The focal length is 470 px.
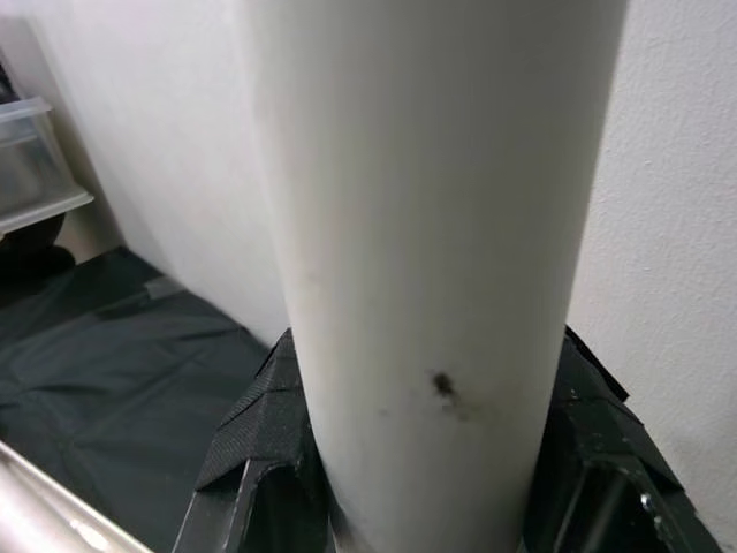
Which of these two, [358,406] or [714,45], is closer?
[358,406]

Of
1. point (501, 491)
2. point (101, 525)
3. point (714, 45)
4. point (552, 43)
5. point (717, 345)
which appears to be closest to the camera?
point (552, 43)

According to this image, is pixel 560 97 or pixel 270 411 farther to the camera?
pixel 270 411

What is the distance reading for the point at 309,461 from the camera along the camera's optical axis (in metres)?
0.062

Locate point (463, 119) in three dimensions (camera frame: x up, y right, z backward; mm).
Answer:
(14, 8, -42)

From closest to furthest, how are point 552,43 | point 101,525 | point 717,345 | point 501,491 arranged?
point 552,43 → point 501,491 → point 717,345 → point 101,525

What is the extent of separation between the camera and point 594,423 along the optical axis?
6.3 centimetres

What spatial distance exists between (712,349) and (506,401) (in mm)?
254

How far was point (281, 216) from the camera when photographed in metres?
0.053

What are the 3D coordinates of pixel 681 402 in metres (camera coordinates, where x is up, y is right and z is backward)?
(-0.076, 0.181, -0.270)

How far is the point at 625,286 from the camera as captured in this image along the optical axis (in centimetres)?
26.2

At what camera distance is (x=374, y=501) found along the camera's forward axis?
0.197 ft

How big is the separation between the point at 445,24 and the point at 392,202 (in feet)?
0.053

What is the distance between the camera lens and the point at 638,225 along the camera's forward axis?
0.797 feet

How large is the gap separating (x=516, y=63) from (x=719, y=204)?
0.755ft

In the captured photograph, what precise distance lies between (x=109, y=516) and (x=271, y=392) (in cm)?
39.5

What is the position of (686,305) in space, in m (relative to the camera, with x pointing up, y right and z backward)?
(-0.018, 0.167, -0.245)

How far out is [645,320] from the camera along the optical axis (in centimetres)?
26.4

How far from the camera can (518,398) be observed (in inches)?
2.18

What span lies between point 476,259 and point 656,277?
0.245 metres

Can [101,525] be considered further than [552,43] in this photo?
Yes

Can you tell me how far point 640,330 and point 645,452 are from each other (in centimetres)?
24.0

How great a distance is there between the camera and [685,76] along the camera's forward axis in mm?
200
